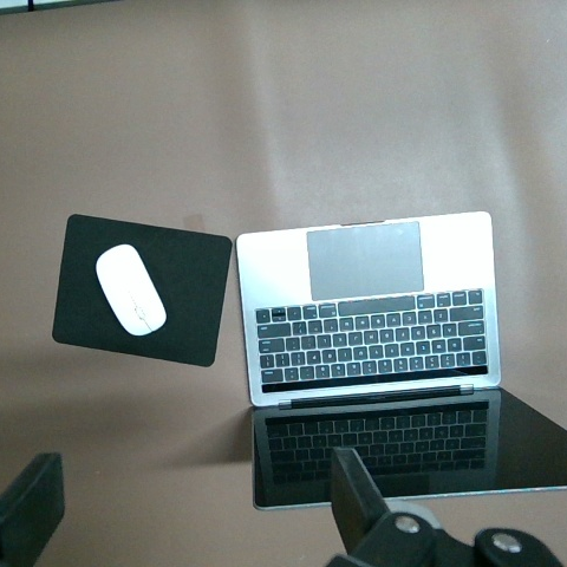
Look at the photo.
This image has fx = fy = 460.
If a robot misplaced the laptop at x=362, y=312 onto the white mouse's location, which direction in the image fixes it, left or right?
right

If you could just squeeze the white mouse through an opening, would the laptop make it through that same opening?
no

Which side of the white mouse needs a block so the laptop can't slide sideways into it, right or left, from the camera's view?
right

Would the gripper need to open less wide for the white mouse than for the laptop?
yes

